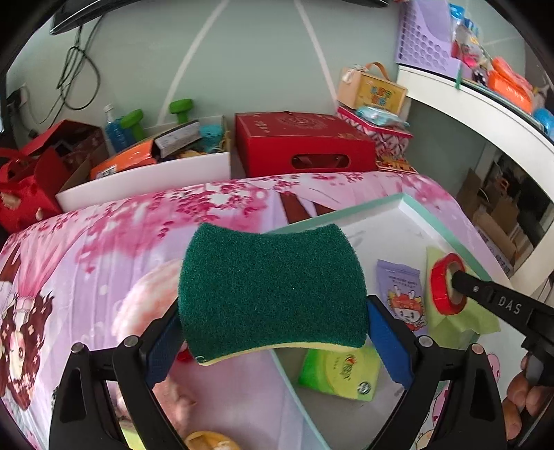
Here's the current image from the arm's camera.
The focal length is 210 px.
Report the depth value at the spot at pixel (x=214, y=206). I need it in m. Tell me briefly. About 0.296 m from the camera.
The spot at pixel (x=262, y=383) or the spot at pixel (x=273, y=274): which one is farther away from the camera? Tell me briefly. Looks like the spot at pixel (x=262, y=383).
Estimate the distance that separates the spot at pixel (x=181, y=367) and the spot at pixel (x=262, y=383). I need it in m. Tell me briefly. Close to 0.071 m.
